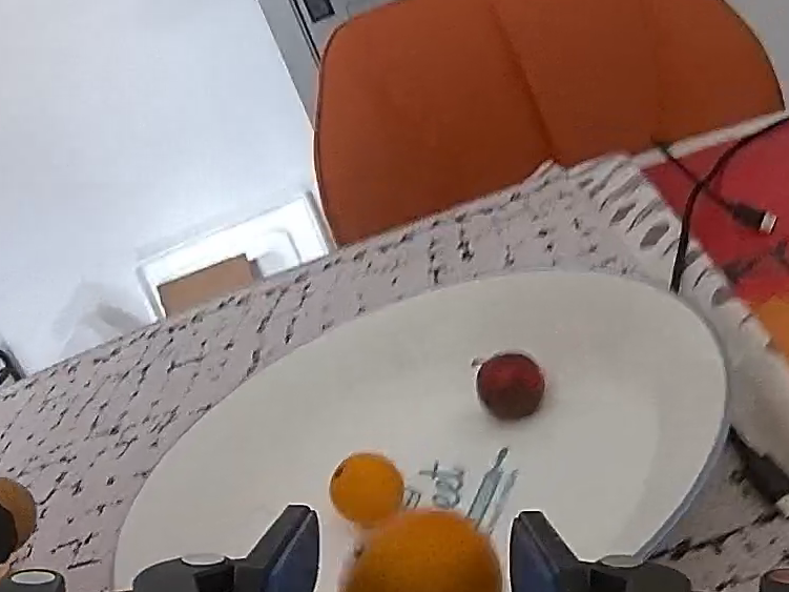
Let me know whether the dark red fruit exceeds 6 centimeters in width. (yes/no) No.
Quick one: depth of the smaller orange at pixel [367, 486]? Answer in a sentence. The distance from the camera to the smaller orange at pixel [367, 486] is 25.7 centimeters.
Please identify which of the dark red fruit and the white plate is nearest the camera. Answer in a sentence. Of the dark red fruit and the white plate, the camera is closer to the white plate.
